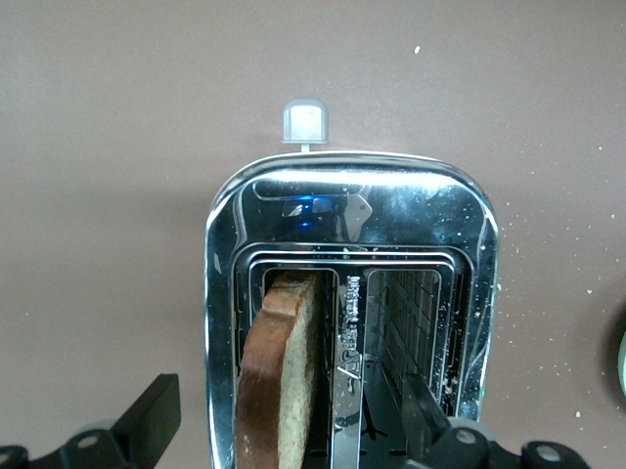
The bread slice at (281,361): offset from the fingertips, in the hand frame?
Left 0.4 cm, then up 1.3 cm, then back 0.9 cm.

